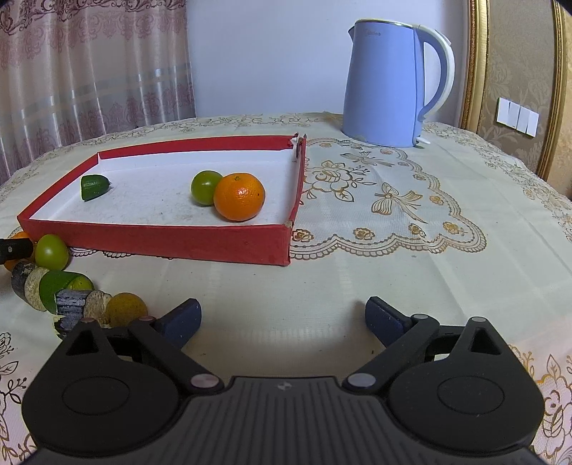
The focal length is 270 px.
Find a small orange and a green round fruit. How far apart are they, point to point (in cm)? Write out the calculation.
Small orange: pixel (240, 197), depth ≈ 21.0 cm
Green round fruit: pixel (205, 187), depth ≈ 23.1 cm
Offset in the image plane ≈ 3.8 cm
Depth offset = 23.1 - 21.0 = 2.1 cm
Distance = √(offset in the image plane² + depth offset²) = √(3.8² + 2.1²) = 4.3 cm
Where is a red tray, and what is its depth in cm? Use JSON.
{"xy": [179, 243], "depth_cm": 17.9}
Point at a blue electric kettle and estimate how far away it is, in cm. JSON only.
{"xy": [390, 86], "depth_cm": 36.2}
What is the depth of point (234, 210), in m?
0.214
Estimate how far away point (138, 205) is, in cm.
25.6
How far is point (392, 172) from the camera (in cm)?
31.6
